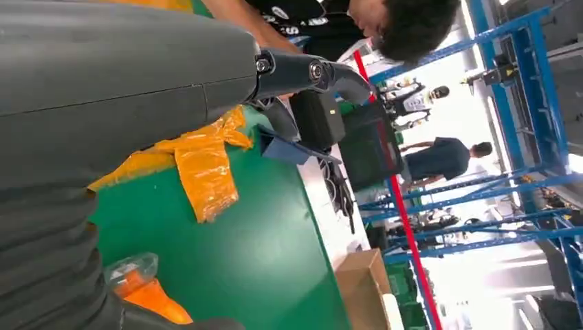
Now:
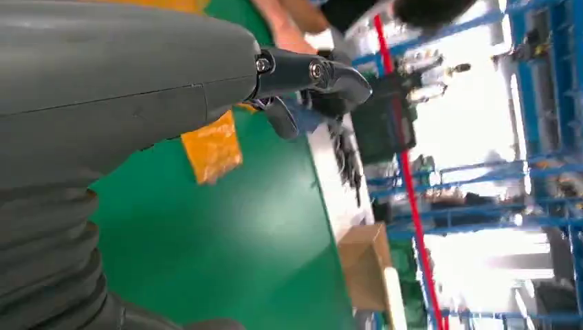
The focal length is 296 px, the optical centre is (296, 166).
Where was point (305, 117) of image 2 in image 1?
[295, 150]
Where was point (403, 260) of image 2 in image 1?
[402, 284]
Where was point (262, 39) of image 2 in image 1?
hidden
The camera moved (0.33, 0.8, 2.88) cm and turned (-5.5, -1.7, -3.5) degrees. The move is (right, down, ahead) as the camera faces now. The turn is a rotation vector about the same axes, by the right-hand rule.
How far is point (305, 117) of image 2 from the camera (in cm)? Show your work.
Same point in image 1: (295, 150)
Lens distortion: small
Corrected for the turn = (295, 150) rotated by (5.5, 1.7, 3.5) degrees = (306, 122)
Parallax in y = 122 − 117 = 5 px, too small to triangulate
Depth by eye ≈ 72.1 cm
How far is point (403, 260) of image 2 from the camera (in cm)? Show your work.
Same point in image 1: (402, 284)
Lens distortion: small
Corrected for the turn = (402, 284) rotated by (5.5, 1.7, 3.5) degrees = (402, 260)
Parallax in x = 402 − 403 = -1 px, too small to triangulate
Depth by eye ≈ 252.0 cm
